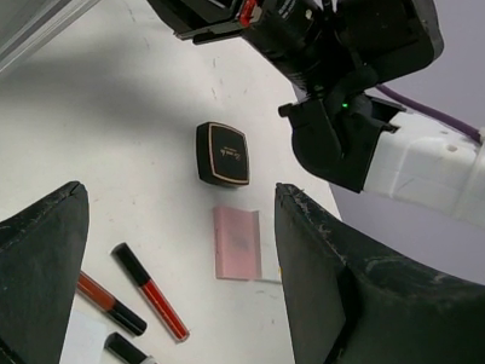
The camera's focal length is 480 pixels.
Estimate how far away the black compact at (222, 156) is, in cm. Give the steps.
Actual size ~ 6.8 cm
Endpoints: (222, 125), (222, 185)
Size in pixels = 185 - 125 = 60 px
Distance = focal length * actual size / size in pixels = 480 * 6.8 / 60 = 54.4 cm
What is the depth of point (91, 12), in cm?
45.7
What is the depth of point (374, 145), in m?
0.348
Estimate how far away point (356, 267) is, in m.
0.080
